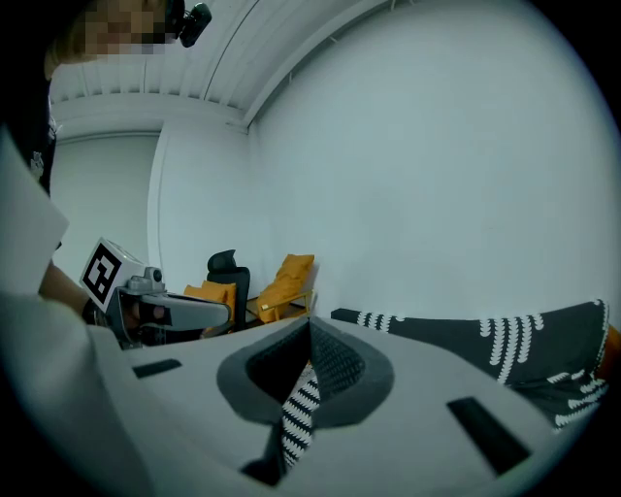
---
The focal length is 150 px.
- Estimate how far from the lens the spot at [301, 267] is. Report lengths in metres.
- 0.85 metres
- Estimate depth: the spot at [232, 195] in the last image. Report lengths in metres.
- 1.27 metres
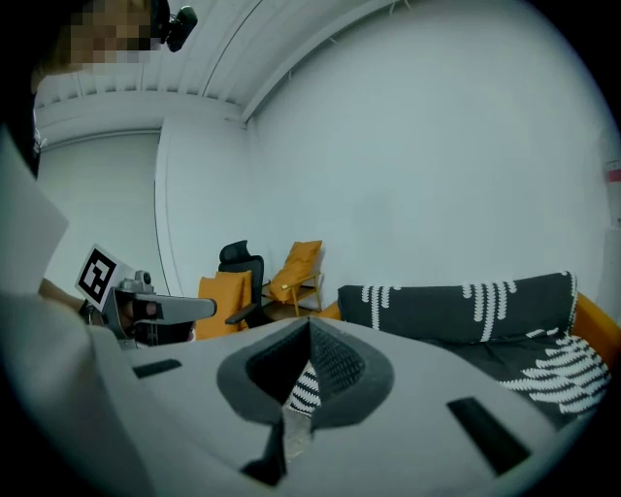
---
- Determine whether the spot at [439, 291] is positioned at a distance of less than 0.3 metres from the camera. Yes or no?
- no
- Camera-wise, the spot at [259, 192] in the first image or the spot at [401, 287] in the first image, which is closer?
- the spot at [401, 287] in the first image
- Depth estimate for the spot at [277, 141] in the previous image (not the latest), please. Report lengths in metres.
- 1.15 metres
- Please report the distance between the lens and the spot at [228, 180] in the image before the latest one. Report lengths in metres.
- 1.25 metres
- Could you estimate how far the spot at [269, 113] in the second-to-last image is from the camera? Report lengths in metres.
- 1.22 metres
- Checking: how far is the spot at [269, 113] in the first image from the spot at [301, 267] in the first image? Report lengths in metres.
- 1.64 metres
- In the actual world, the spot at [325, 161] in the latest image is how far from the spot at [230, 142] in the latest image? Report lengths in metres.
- 1.17 metres
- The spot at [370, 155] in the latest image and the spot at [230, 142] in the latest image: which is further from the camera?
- the spot at [230, 142] in the latest image
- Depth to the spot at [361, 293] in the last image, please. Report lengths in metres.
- 0.88 metres
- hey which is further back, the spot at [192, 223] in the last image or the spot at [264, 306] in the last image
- the spot at [264, 306] in the last image
